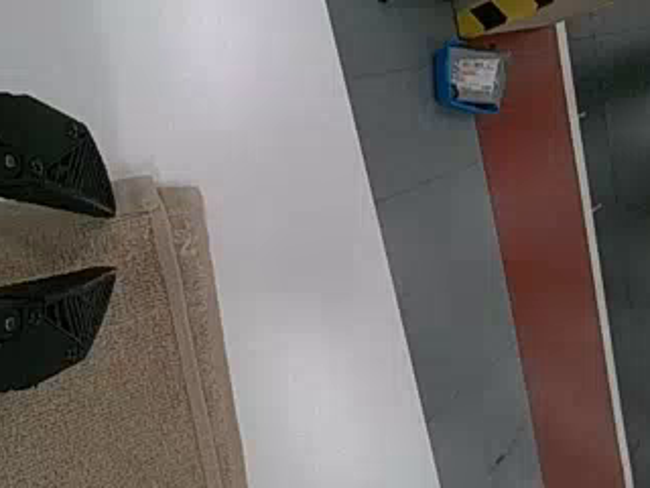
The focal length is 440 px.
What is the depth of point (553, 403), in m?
2.163
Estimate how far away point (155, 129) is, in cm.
23.8
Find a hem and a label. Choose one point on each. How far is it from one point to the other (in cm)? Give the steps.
Hem: pixel (183, 336), depth: about 23.9 cm
Label: pixel (478, 74), depth: about 159.3 cm
Difference in the image plane: about 105.8 cm
Depth difference = 159.3 - 23.9 = 135.4 cm
Total distance = sqrt(difference in the image plane^2 + depth difference^2) = sqrt(105.8^2 + 135.4^2) = 171.8 cm
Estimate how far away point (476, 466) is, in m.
1.805
